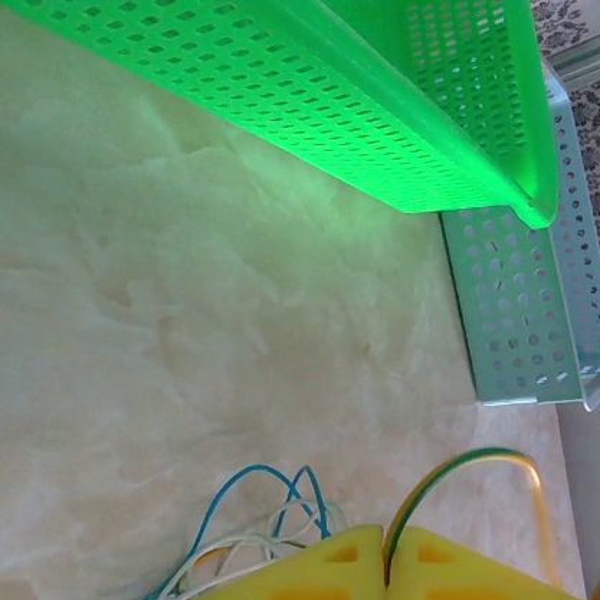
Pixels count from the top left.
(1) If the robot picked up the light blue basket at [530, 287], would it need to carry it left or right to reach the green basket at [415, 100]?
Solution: left
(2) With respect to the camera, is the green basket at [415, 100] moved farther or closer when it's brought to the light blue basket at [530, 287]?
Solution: farther
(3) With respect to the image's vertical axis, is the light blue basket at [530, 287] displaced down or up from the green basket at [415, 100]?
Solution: down
